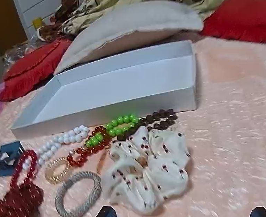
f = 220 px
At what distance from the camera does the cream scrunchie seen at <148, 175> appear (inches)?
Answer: 6.9 inches.
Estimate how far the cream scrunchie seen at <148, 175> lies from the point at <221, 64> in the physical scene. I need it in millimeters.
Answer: 273 millimeters.
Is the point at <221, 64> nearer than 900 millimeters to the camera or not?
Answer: Yes.
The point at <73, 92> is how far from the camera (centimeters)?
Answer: 46.3 centimeters.
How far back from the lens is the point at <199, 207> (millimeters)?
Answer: 157 millimeters.
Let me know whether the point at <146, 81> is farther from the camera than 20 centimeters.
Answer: Yes.
